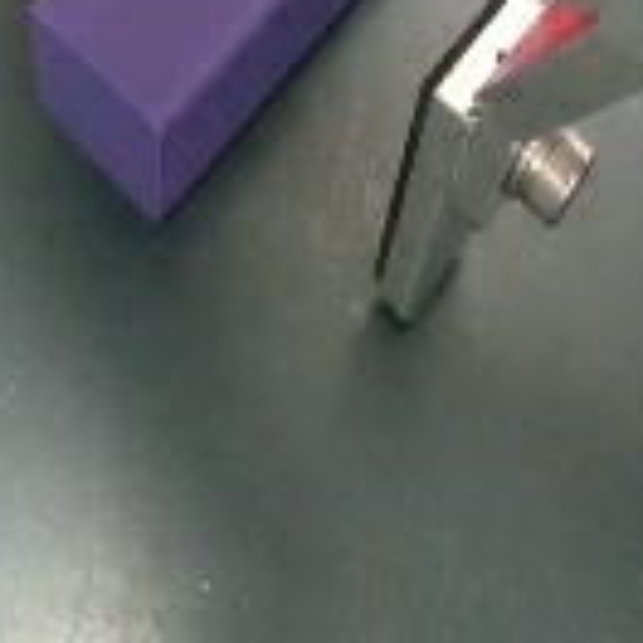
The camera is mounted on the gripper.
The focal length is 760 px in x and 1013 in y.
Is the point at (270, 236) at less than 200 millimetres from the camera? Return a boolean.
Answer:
True
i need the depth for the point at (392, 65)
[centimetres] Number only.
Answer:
15.8
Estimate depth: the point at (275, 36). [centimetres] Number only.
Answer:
13.6
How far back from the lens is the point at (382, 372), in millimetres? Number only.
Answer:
131
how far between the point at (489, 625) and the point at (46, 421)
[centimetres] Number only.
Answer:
7.0
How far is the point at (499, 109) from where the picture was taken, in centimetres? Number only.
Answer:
10.8
